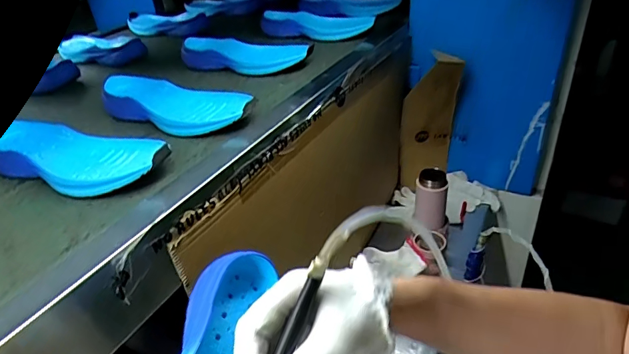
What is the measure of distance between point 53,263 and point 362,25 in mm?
754

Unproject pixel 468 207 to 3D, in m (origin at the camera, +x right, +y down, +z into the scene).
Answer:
(0.392, 0.079, 1.097)

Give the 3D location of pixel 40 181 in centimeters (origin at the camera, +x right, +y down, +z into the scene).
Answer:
(-32.9, 0.6, 51.7)

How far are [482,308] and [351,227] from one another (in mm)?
117

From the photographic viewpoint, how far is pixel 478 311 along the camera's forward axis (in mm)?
316

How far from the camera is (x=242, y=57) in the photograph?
0.804 metres

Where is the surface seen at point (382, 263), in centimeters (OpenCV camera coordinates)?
(14.6, 18.6, 93.1)

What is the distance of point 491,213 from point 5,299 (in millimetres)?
1035

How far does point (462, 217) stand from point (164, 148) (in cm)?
79.9

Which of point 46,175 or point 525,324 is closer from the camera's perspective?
point 525,324

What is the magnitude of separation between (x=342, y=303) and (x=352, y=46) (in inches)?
26.52

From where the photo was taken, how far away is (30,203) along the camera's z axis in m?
0.484

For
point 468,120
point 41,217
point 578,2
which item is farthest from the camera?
point 468,120

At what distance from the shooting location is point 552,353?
1.049 feet

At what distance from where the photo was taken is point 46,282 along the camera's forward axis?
375mm

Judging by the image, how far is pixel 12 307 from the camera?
0.350 meters

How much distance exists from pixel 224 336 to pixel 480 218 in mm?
880

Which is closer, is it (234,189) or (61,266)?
(61,266)

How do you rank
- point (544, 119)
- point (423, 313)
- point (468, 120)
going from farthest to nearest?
point (468, 120) > point (544, 119) > point (423, 313)

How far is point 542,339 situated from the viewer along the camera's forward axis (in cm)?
32.0

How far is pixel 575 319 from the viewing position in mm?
325

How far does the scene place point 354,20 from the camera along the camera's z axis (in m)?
0.952

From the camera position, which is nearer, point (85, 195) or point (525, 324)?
point (525, 324)
